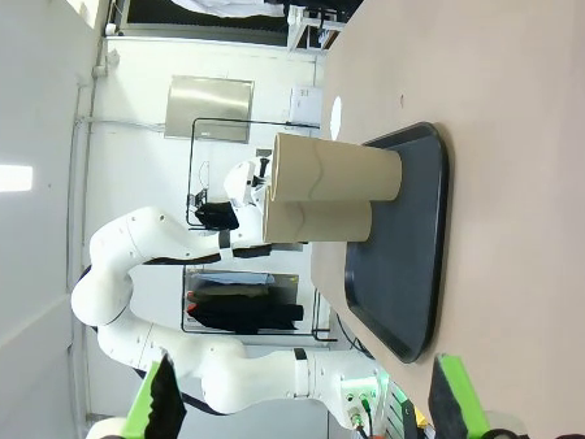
Distance from camera to pixel (464, 255): does it exceed 18 centimeters?
Options: Yes | No
Yes

How much more distant than pixel (246, 390) is pixel (308, 340)?
Options: 191.1 centimeters | 597.4 centimeters | 337.8 centimeters
337.8 centimeters

Distance from camera: which is greater, pixel (31, 126) or pixel (516, 175)?
Options: pixel (516, 175) | pixel (31, 126)
pixel (31, 126)

What is the distance between the camera and pixel (238, 112)?
Options: 433.5 centimeters | 624.3 centimeters | 899.2 centimeters
433.5 centimeters

depth of pixel (416, 178)
Options: 15.0 centimeters | 28.0 centimeters | 8.0 centimeters | 52.2 centimeters
52.2 centimeters

Say how far pixel (464, 255) is from pixel (246, 390).
Options: 473.4 centimeters | 127.9 centimeters | 246.1 centimeters | 66.5 centimeters
66.5 centimeters

How far would I have to move to get from pixel (238, 112) to pixel (416, 178) in a straight line?
Options: 588.0 centimeters | 398.4 centimeters | 867.6 centimeters
398.4 centimeters

